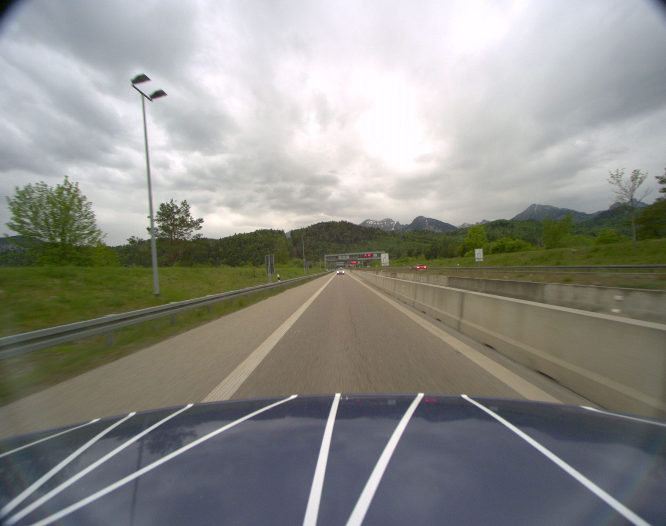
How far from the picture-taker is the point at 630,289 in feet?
19.2

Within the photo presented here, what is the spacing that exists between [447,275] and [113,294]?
18015 millimetres

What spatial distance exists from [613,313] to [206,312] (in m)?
11.9

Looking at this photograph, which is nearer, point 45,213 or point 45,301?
point 45,301

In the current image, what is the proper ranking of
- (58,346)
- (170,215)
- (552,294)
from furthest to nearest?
(170,215)
(552,294)
(58,346)

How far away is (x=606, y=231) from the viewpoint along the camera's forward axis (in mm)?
29383

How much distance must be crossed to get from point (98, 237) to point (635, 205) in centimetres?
4608

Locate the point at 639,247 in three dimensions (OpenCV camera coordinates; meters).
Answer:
(28.53, -1.40, 22.23)

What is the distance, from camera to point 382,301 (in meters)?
11.7

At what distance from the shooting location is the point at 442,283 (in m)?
15.7

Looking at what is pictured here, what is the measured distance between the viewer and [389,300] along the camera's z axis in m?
11.9

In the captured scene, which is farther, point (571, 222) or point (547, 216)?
point (547, 216)

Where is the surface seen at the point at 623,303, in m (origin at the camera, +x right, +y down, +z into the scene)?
(6.72, 0.93, 5.47)

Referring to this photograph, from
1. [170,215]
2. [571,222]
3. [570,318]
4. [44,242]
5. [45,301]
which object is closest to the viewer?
[570,318]

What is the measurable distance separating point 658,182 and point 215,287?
44621 millimetres

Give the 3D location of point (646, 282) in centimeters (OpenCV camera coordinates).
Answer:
(822, 52, 622)

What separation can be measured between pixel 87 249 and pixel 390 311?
71.8ft

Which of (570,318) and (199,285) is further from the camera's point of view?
(199,285)

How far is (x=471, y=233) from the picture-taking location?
48.3 metres

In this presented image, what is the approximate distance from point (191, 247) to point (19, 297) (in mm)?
18560

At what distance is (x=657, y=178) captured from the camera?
25.1 m

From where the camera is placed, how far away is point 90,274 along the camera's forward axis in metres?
13.1

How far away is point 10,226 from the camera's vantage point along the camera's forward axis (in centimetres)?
1542
